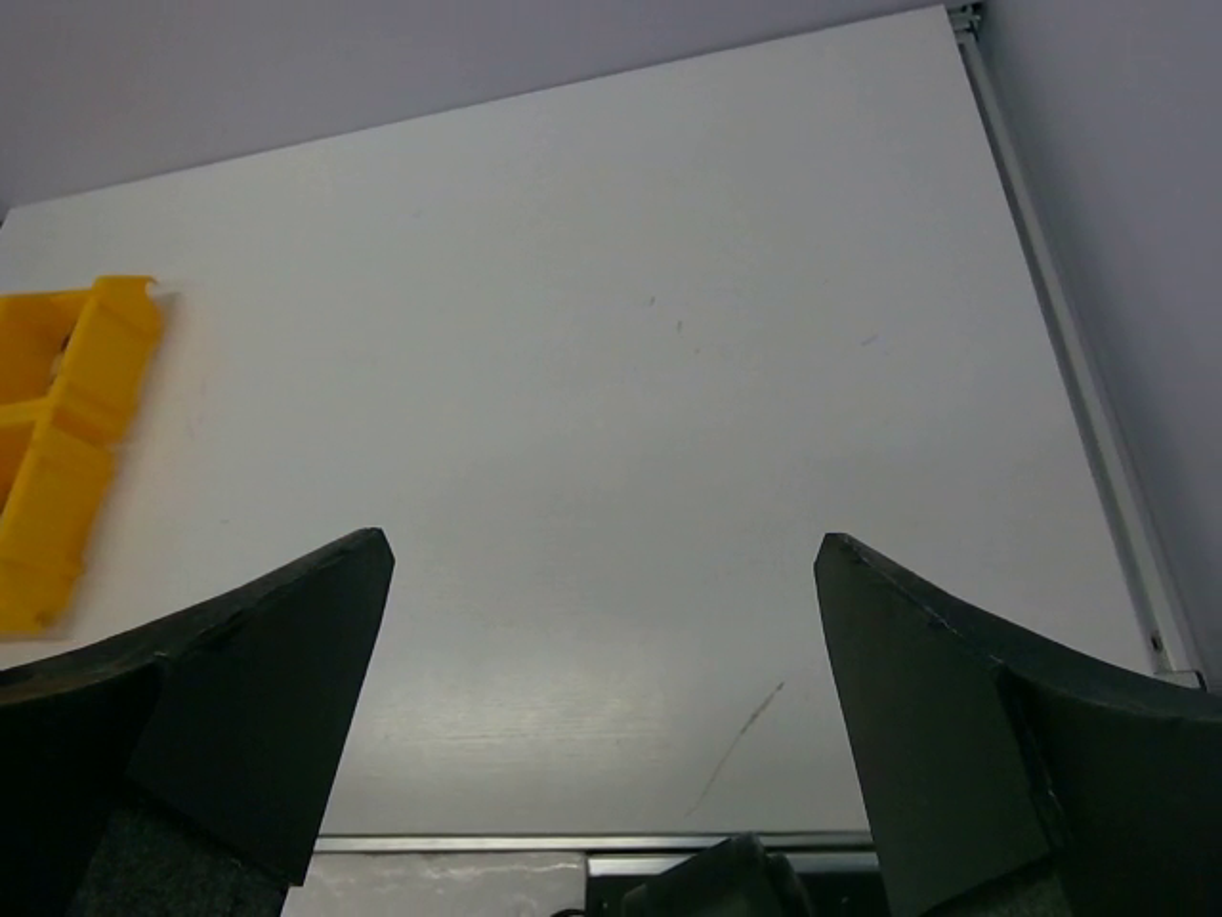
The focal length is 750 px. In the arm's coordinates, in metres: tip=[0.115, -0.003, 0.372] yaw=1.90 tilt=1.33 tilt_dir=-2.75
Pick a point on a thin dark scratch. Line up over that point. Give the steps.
Thin dark scratch: at (757, 713)
Spot straight below the gripper: (763, 733)
Error right in the picture ≈ -0.003 m
Error up in the picture ≈ 0.012 m
Picture right, in the arm's axes = (cos(yaw), sin(yaw)) = (cos(1.90), sin(1.90)) = (-0.323, 0.946)
Picture up, in the arm's axes = (-sin(yaw), cos(yaw)) = (-0.946, -0.323)
Move = error right × picture right + error up × picture up = -0.003 × (-0.323, 0.946) + 0.012 × (-0.946, -0.323) = (-0.010, -0.007) m
New position = tip + move = (0.115, -0.003) + (-0.010, -0.007) = (0.105, -0.010) m
Length of the move = √((-0.010)² + (-0.007)²) = 0.012 m
Already lined up (within 0.02 m)? 0.012 < 0.02, so yes
